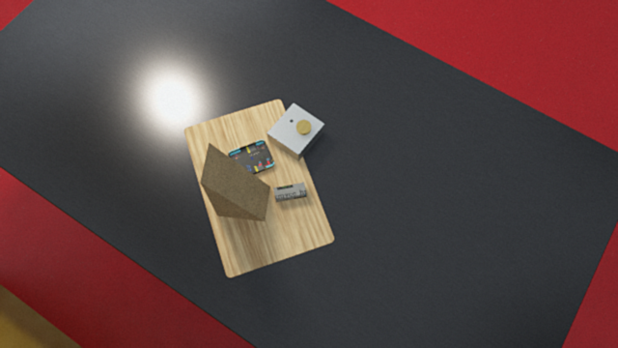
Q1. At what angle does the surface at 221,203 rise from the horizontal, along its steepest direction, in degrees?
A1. 90

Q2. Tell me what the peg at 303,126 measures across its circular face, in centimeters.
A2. 3.3

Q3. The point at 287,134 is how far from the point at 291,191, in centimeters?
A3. 12.5

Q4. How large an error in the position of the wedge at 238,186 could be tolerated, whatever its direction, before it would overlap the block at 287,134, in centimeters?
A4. 8.2

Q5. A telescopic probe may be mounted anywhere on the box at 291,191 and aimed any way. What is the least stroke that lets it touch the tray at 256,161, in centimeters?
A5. 5.0

